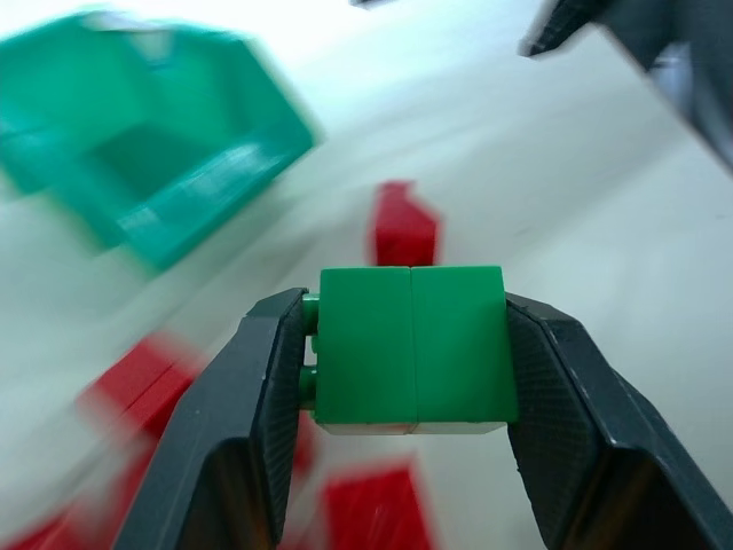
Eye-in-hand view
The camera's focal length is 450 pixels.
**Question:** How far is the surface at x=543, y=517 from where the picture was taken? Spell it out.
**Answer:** three inches

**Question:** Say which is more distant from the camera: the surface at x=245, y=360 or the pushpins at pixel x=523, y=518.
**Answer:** not visible

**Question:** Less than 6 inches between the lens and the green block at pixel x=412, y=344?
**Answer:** yes

